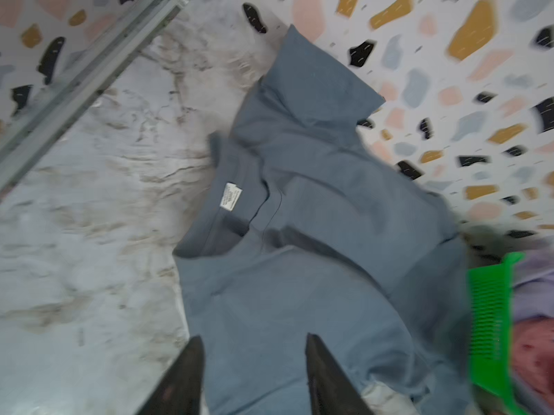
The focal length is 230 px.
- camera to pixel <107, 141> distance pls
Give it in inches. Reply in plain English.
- Pixel <107, 141> appears at a camera distance of 9.8 in.
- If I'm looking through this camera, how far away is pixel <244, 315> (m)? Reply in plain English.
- Pixel <244, 315> sits 0.269 m from the camera.
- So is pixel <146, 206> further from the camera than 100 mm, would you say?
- yes
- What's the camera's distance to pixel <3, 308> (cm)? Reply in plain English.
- The estimated depth of pixel <3, 308> from the camera is 18.6 cm.
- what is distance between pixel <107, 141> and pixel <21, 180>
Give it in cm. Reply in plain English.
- Measured in 3D, the distance from pixel <107, 141> to pixel <21, 180> is 8.5 cm.
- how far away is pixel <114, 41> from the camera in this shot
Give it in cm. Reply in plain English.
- The camera sees pixel <114, 41> at a depth of 28.7 cm.
